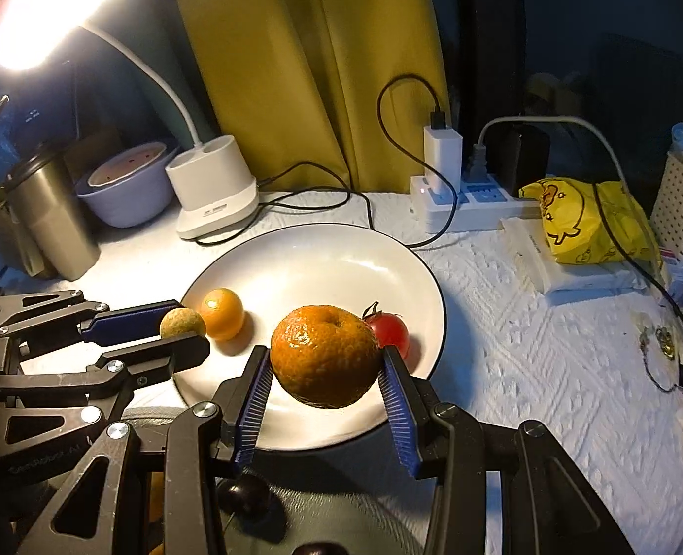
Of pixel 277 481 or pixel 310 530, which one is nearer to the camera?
pixel 310 530

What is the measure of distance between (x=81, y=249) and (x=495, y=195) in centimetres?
46.6

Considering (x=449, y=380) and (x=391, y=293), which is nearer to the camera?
(x=449, y=380)

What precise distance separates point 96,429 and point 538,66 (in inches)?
19.22

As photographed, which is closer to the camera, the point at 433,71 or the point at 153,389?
the point at 153,389

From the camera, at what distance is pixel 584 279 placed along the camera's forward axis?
0.602 feet

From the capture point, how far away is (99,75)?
0.903 feet

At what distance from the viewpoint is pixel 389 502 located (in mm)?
121

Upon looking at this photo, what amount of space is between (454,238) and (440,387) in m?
0.144

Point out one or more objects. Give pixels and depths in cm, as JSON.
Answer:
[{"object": "large tangerine", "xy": [326, 355], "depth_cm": 10.2}, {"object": "small orange", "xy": [223, 314], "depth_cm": 18.6}, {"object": "dark bowl", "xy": [354, 532], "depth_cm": 10.9}, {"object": "small green-brown round fruit", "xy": [182, 324], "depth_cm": 13.5}, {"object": "white plate", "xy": [329, 261], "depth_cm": 24.0}, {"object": "red cherry tomato", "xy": [391, 333], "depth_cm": 16.3}]

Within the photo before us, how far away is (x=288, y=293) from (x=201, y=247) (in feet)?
0.435

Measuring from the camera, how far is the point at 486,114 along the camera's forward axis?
0.281m

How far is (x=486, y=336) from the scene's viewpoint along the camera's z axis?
0.612 ft

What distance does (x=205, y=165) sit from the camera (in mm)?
296

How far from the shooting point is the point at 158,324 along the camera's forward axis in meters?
0.143

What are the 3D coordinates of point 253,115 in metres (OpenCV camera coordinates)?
(-0.097, -0.180, 0.294)

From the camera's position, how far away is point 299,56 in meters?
0.222

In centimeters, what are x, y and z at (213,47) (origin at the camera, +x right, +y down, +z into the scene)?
(-13.0, -24.1, 22.7)
